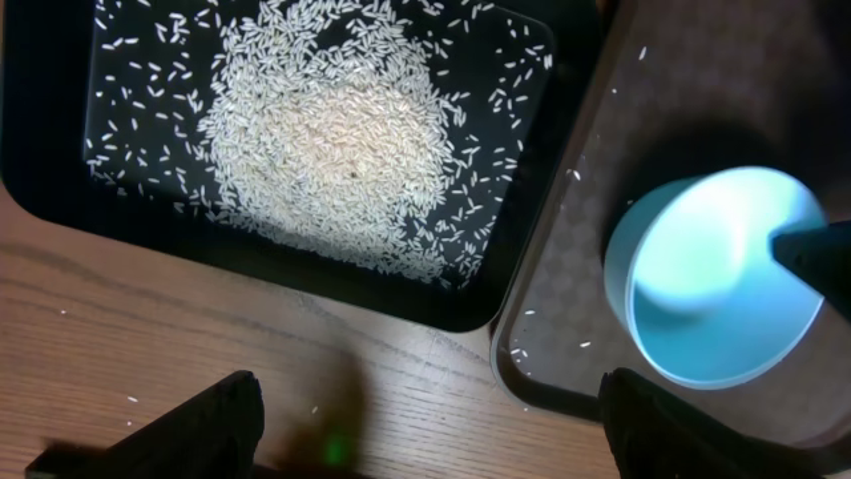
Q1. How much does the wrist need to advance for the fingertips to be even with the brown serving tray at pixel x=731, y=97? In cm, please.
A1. 19 cm.

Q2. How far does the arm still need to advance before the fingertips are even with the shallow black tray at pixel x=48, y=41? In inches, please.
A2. 7 in.

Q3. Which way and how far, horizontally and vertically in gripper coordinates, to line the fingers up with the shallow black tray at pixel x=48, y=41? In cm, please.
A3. 19 cm left, 7 cm up.

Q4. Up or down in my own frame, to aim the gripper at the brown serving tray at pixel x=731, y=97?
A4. Up.

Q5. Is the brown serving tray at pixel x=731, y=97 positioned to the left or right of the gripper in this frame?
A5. Right.

